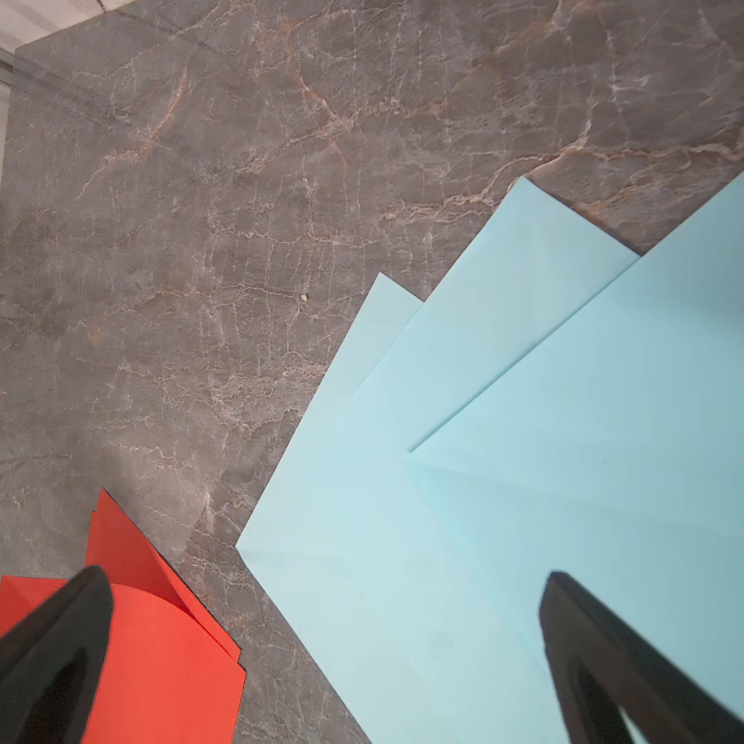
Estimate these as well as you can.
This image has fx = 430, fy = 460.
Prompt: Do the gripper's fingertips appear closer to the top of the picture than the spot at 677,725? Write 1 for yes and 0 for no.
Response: 1

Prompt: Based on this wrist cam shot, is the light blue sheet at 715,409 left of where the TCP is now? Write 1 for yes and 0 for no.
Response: 0

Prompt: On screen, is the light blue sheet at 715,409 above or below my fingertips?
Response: above

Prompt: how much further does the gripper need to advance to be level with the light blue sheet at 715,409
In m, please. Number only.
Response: 0.061

